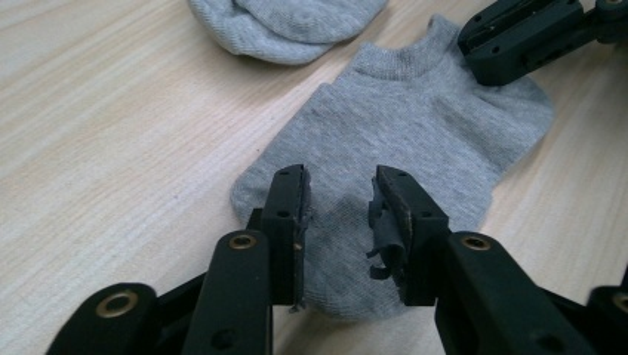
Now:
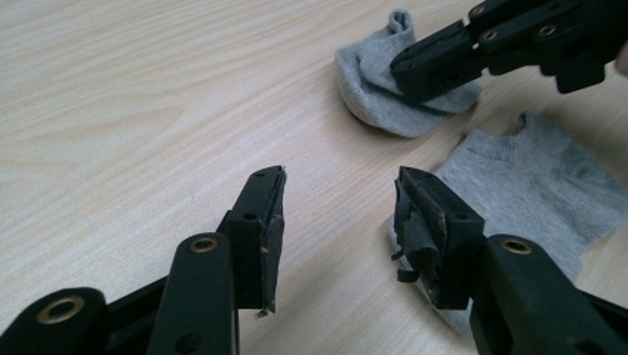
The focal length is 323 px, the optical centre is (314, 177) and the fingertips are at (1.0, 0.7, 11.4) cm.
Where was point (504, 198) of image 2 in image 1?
[397, 128]
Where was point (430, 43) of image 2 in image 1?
out of view
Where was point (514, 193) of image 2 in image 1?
[411, 119]
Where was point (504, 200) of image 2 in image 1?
[397, 130]
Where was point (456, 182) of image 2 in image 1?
[331, 115]
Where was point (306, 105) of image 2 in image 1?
[159, 41]
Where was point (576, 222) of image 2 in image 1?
[487, 147]
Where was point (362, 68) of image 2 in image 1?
out of view
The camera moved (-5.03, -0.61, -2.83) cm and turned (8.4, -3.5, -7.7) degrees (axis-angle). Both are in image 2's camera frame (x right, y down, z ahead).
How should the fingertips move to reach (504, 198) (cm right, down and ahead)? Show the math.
In image 1: (397, 128)
Lens distortion: small
Without the rotation = (397, 128) rotated by (-8.4, 3.5, 7.7) degrees = (420, 188)
Shift in x = 420 − 504 = -84 px
Pixels from centre = 420 − 314 = 106 px
Depth = (focal length × move right − pixels from centre × move ahead) / shift = (323 × (-5.03) − 106 × (-2.83)) / (-84) = (-1624.69 − (-299.98)) / (-84) = -1324.71 / (-84) = 15.8 cm
Right of the camera = (x − centre x) × depth / focal length = (504 − 314) × 15.8 / 323 = 9.3 cm
Down from the camera = (y − centre y) × depth / focal length = (198 − 177) × 15.8 / 323 = 1.0 cm
From the fingertips = (right, down, depth) − fingertips = (9.3, 1.0, 15.8) − (1.0, 0.7, 11.4) = (8.3, 0.3, 4.4) cm
Would the fingertips close on that exact spot? no
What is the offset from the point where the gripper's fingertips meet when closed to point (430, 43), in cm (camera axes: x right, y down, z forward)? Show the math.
In image 1: out of view, so can't triangulate
Depth ≈ 16.5 cm
Right of the camera = (x − centre x) × depth / focal length = (430 − 314) × 16.5 / 323 = 5.9 cm
Down from the camera = (y − centre y) × depth / focal length = (43 − 177) × 16.5 / 323 = -6.8 cm
From the fingertips = (right, down, depth) − fingertips = (5.9, -6.8, 16.5) − (1.0, 0.7, 11.4) = (4.9, -7.5, 5.1) cm
Would the fingertips close on that exact spot? no
